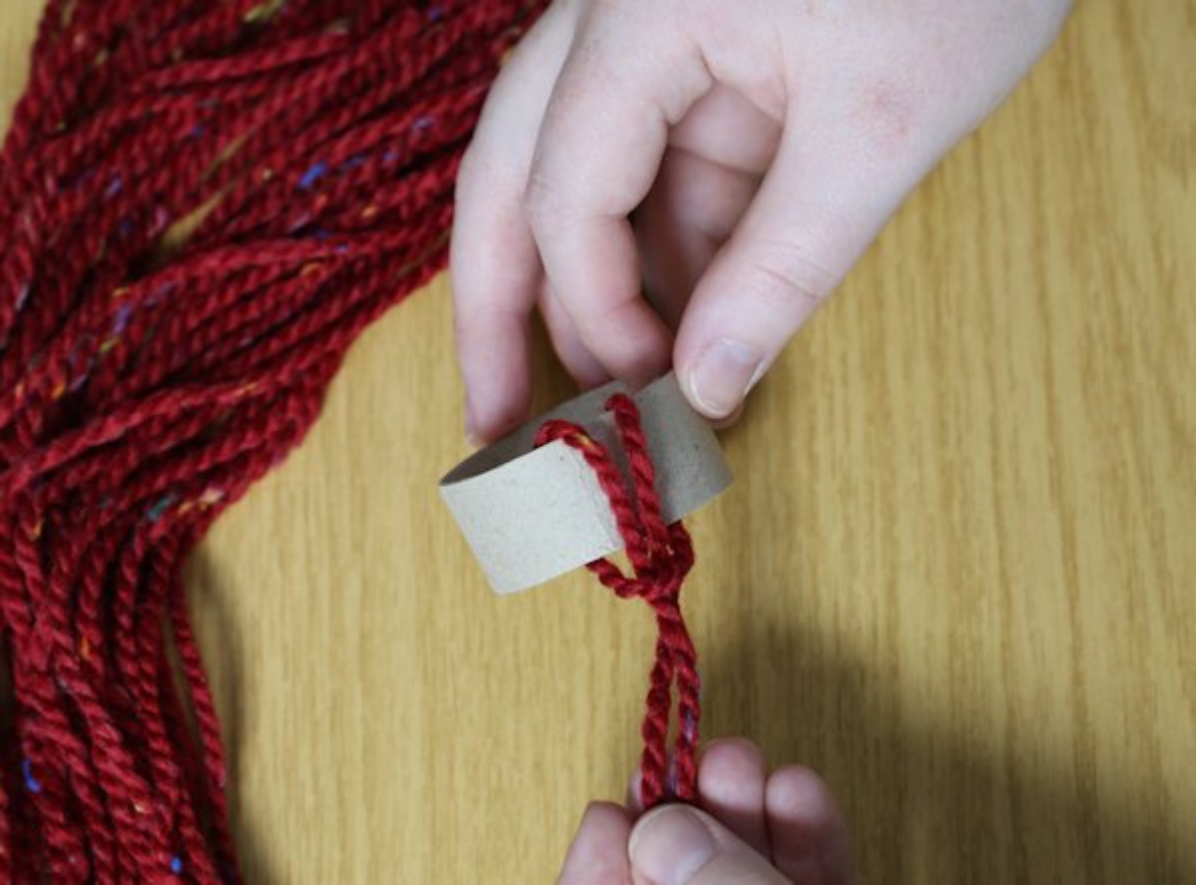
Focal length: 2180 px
Seen from the camera, the brown cardboard tube at (565, 491) lies at a depth of 33.6 centimeters.
Measured from the camera, the spot at pixel (1087, 646) is 36.4 centimeters away.
The estimated distance from the brown cardboard tube at (565, 491) to the spot at pixel (764, 467) is 5.5 centimeters.
The estimated distance from the spot at pixel (168, 307) to the spot at pixel (1087, 646) is 17.0 centimeters.
